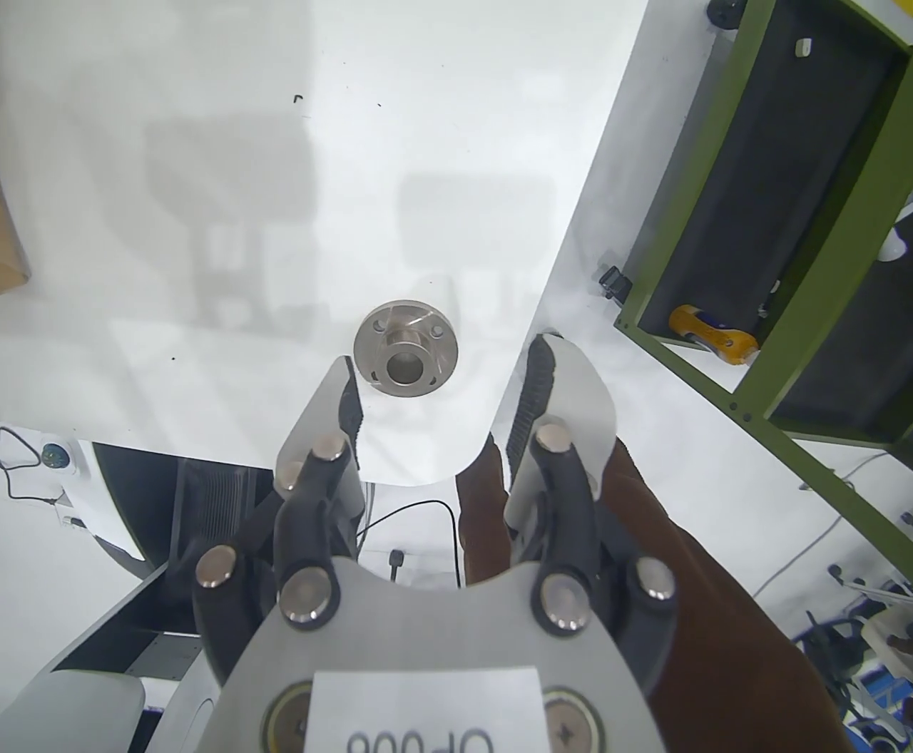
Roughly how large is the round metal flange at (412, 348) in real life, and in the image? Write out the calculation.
Actual span ≈ 5.6 cm
Opposite edges: (353, 348), (457, 348)
Apparent span = 457 - 353 = 104 px
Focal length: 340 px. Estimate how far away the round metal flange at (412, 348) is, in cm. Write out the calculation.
Distance = focal length * actual span / apparent span = 340 * 5.6 / 104 = 18.3 cm
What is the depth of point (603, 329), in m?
0.87
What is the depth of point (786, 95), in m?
0.53
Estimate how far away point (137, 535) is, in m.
0.64
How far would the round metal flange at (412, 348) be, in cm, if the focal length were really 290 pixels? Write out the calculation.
Distance = focal length * actual span / apparent span = 290 * 5.6 / 104 = 15.6 cm
